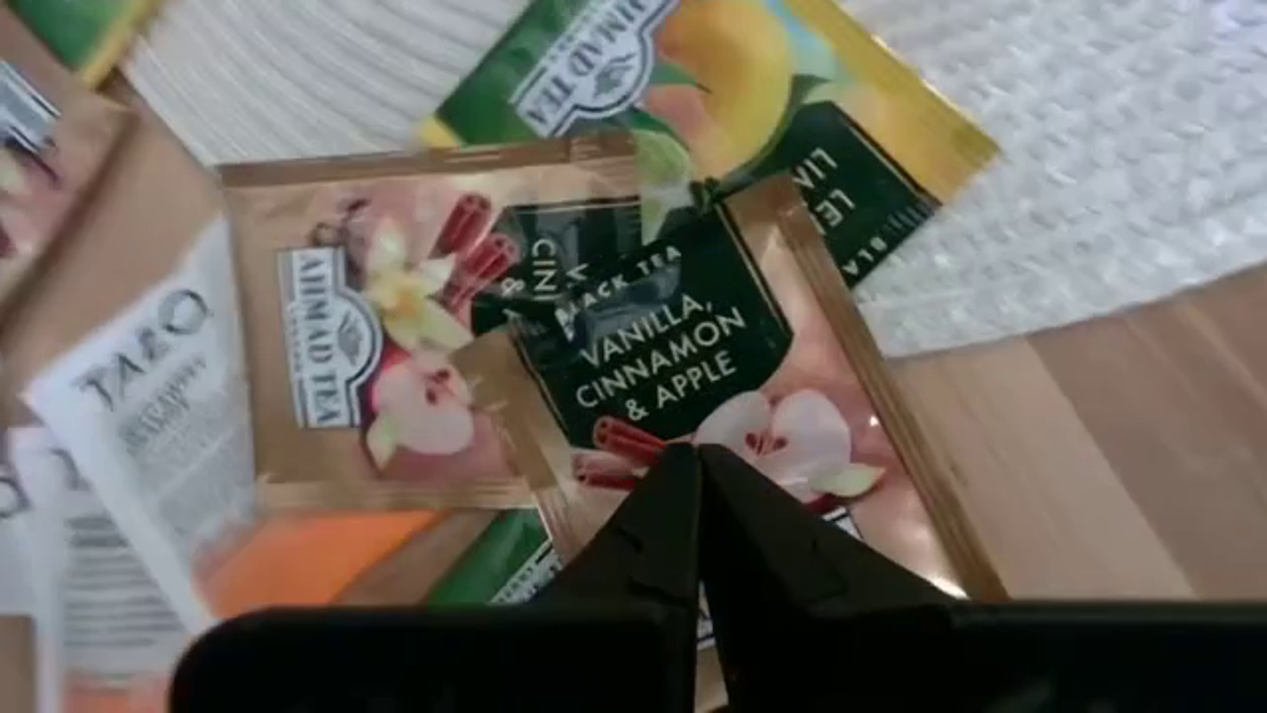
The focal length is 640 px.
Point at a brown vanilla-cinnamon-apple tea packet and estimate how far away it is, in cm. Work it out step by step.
Pixel: (402, 248)
Edge pixels: (427, 153), (458, 506)
Size in the image = √((458 − 427)² + (506 − 153)²) = 354 px
Real size ≈ 6.3 cm
Depth = focal length × real size / size in the image = 640 × 6.3 / 354 = 11.4 cm
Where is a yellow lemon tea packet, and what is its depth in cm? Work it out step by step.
Pixel: (755, 88)
Edge pixels: (486, 57), (971, 174)
Size in the image = √((971 − 486)² + (174 − 57)²) = 499 px
Real size ≈ 8.8 cm
Depth = focal length × real size / size in the image = 640 × 8.8 / 499 = 11.3 cm
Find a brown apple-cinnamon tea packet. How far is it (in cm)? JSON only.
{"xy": [64, 125], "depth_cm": 14.7}
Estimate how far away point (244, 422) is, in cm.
12.9
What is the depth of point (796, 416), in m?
0.102
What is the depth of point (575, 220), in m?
0.108
